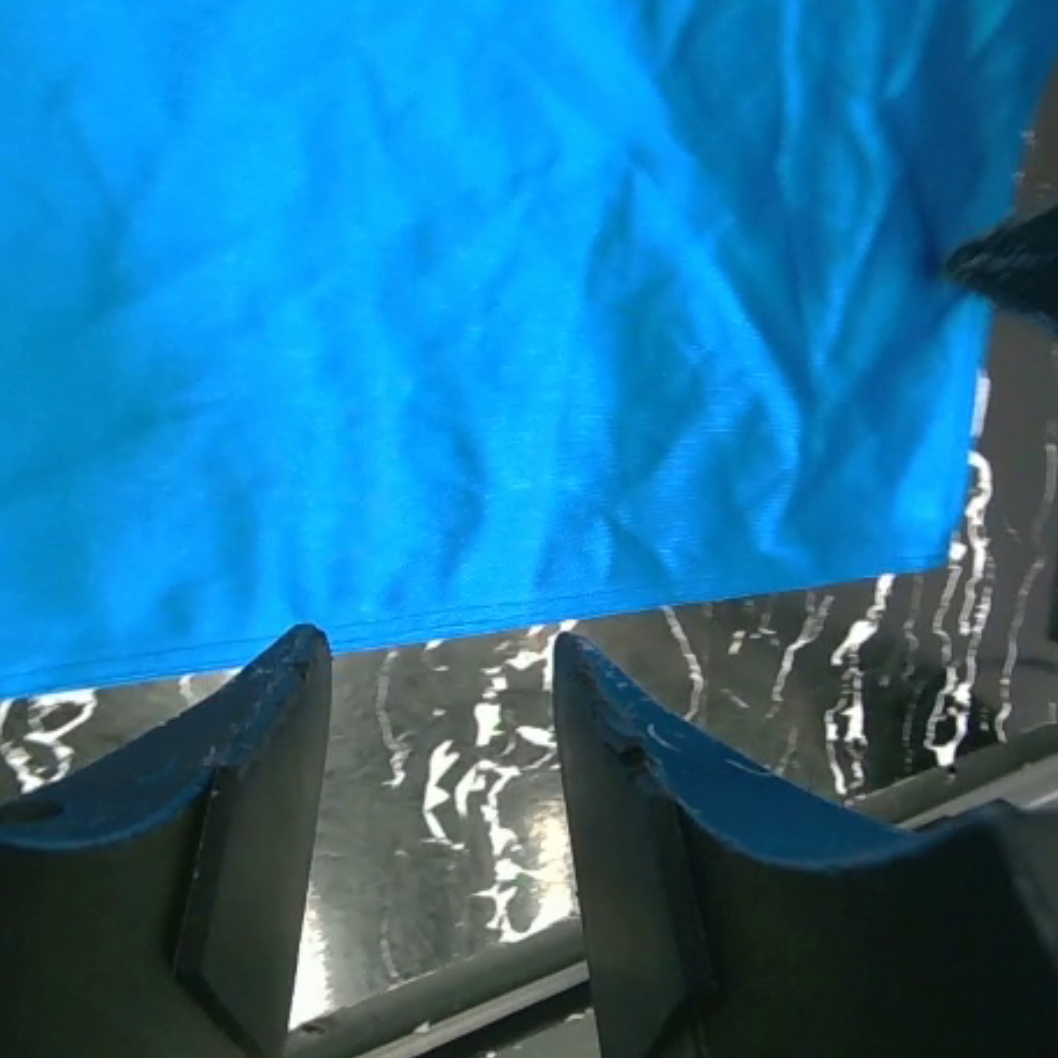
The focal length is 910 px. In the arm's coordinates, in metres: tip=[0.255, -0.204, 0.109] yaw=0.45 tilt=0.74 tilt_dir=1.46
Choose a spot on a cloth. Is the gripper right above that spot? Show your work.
Cloth: at (172, 316)
Going straight down, the gripper lands at: (282, 520)
Offset right in the image ≈ -0.024 m
Offset up in the image ≈ 0.051 m
Image right, in the arm's axes = (cos(yaw), sin(yaw)) = (cos(0.45), sin(0.45)) = (0.900, 0.435)
Image up, in the arm's axes = (-sin(yaw), cos(yaw)) = (-0.435, 0.900)
Move = offset right × image right + offset up × image up = -0.024 × (0.900, 0.435) + 0.051 × (-0.435, 0.900) = (-0.044, 0.035) m
Goal = tip + move = (0.255, -0.204) + (-0.044, 0.035) = (0.211, -0.169) m
Distance to move = √((-0.044)² + 0.035²) = 0.056 m
Lined up (within 0.02 m)? 0.056 ≥ 0.02, so no
